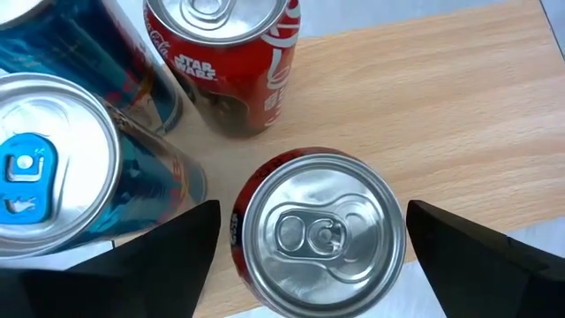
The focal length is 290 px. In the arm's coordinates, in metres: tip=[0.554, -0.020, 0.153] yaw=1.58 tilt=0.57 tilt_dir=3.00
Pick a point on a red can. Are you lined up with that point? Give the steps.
Red can: pixel (319, 231)
Spot straight below the gripper: (311, 211)
Gap right in the image ≈ -0.001 m
Gap up in the image ≈ -0.007 m
Image right, in the arm's axes = (cos(yaw), sin(yaw)) = (cos(1.58), sin(1.58)) = (-0.009, 1.000)
Image up, in the arm's axes = (-sin(yaw), cos(yaw)) = (-1.000, -0.009)
Move = gap right · image right + gap up · image up = -0.001 · (-0.009, 1.000) + (-0.007) · (-1.000, -0.009) = (0.007, -0.001) m
New position = tip + move = (0.554, -0.020) + (0.007, -0.001) = (0.561, -0.021) m
Length of the move = √(0.007² + (-0.001)²) = 0.007 m
Lined up (within 0.02 m)? 0.007 < 0.02, so yes
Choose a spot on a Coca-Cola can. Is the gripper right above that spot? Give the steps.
Coca-Cola can: pixel (231, 61)
Spot straight below the gripper: (311, 211)
Gap right in the image ≈ -0.031 m
Gap up in the image ≈ 0.056 m
Image right, in the arm's axes = (cos(yaw), sin(yaw)) = (cos(1.58), sin(1.58)) = (-0.009, 1.000)
Image up, in the arm's axes = (-sin(yaw), cos(yaw)) = (-1.000, -0.009)
Move = gap right · image right + gap up · image up = -0.031 · (-0.009, 1.000) + 0.056 · (-1.000, -0.009) = (-0.056, -0.032) m
New position = tip + move = (0.554, -0.020) + (-0.056, -0.032) = (0.498, -0.052) m
Length of the move = √((-0.056)² + (-0.032)²) = 0.064 m
Lined up (within 0.02 m)? 0.064 ≥ 0.02, so no
